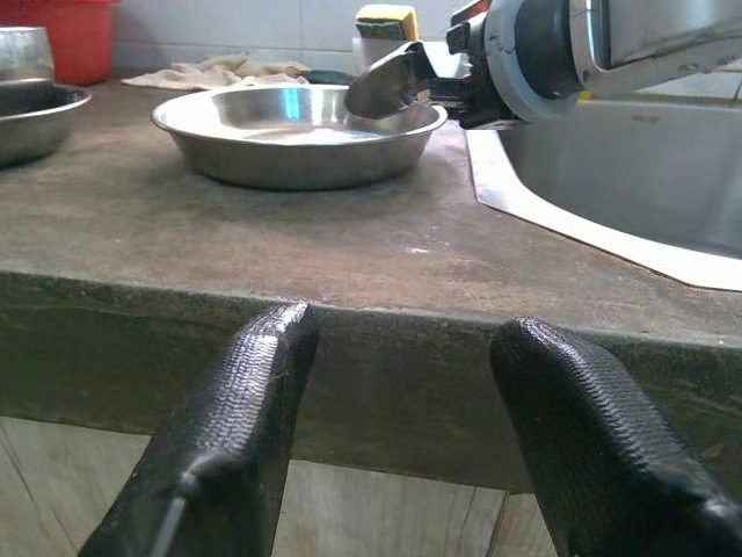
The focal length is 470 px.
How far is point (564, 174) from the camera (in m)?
0.58
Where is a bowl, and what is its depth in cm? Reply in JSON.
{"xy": [290, 124], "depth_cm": 34.3}
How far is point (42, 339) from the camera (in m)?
0.17
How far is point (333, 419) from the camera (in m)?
0.17
